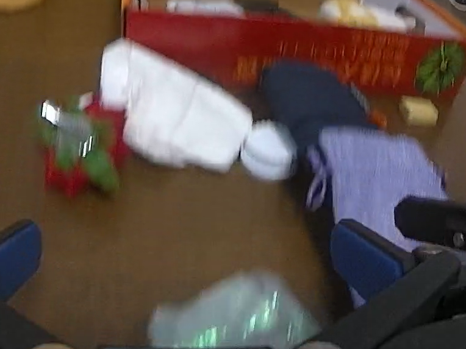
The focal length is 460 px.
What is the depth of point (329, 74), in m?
0.335
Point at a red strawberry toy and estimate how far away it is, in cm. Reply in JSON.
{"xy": [82, 150], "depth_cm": 25.0}
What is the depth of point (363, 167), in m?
0.244
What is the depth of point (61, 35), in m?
0.445
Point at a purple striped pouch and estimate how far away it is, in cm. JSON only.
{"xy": [381, 181], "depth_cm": 24.4}
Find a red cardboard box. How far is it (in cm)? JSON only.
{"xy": [191, 44], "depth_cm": 34.4}
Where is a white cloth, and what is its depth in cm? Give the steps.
Position in the image: (174, 114)
Edge pixels: (100, 79), (241, 152)
Span in pixels = sqrt((241 - 100)^2 + (152 - 79)^2) = 159 px
True span: about 10.6 cm
Distance from the camera = focal length * true span / span in pixels = 460 * 10.6 / 159 = 30.7 cm
